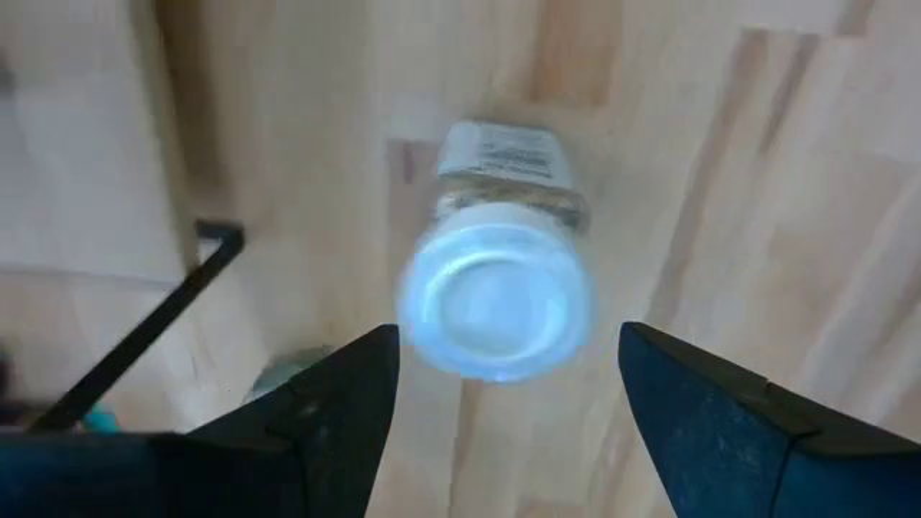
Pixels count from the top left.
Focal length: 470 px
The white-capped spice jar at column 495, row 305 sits 1.0 cm from the gripper's fingertips.
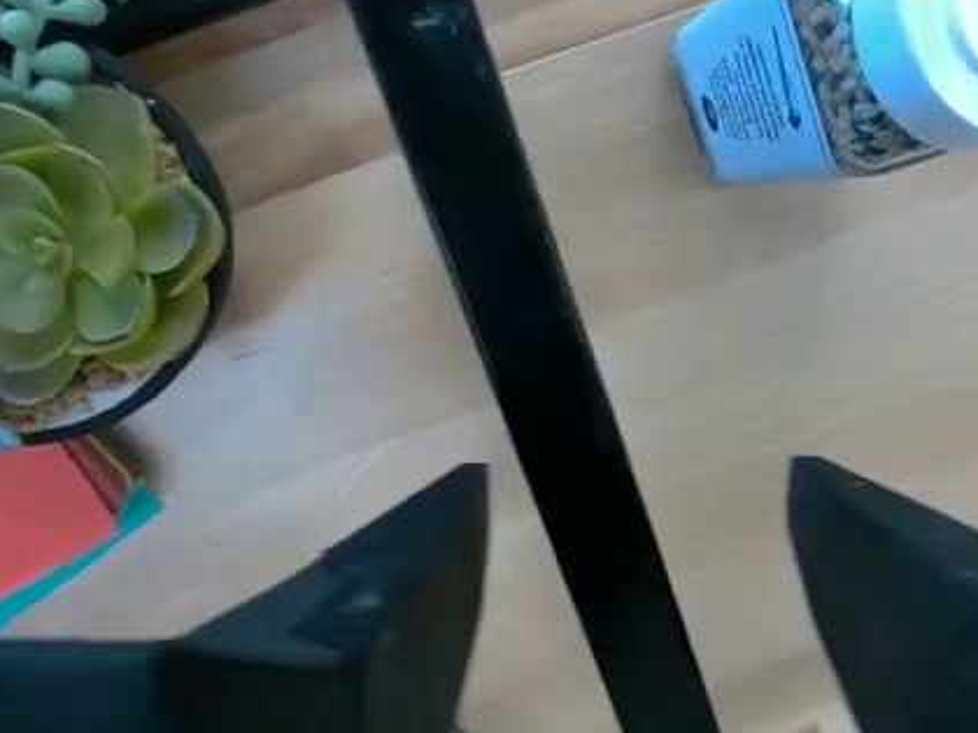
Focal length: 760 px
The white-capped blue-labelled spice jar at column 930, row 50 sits 7.3 cm from the gripper's fingertips.
